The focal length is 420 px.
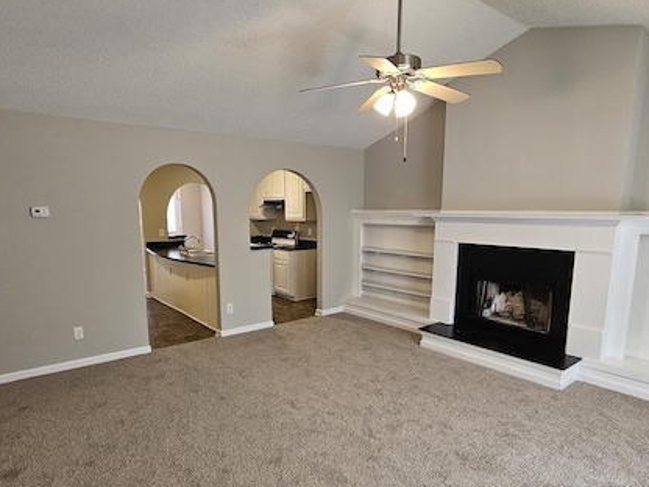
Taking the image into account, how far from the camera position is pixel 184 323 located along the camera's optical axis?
17.6ft

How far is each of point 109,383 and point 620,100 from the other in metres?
4.76

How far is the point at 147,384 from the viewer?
3.39m

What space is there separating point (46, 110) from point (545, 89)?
4.29m

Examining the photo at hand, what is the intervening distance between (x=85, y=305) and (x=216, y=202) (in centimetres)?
166

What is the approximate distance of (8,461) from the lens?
2.28m

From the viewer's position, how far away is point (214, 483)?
2.12 meters

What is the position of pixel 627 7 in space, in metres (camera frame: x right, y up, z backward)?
(2.07, 1.60, -3.13)

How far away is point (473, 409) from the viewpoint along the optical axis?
9.92 ft

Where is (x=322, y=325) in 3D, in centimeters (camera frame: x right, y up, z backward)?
(-4, -106, -521)

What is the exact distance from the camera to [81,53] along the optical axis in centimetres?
295

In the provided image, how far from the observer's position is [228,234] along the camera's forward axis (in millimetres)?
4691

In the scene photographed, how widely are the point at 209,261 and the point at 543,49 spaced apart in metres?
4.02

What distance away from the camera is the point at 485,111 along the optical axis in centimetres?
435

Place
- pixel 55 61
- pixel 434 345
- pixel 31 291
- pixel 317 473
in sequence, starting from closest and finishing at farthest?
pixel 317 473, pixel 55 61, pixel 31 291, pixel 434 345

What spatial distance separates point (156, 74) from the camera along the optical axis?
132 inches

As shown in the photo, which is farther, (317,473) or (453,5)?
(453,5)

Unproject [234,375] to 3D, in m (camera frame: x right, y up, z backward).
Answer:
(-0.81, -1.19, -3.61)

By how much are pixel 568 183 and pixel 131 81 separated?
3.76 meters

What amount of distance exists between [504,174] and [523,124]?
47cm

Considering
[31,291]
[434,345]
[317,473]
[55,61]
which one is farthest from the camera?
[434,345]

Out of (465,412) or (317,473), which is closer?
(317,473)
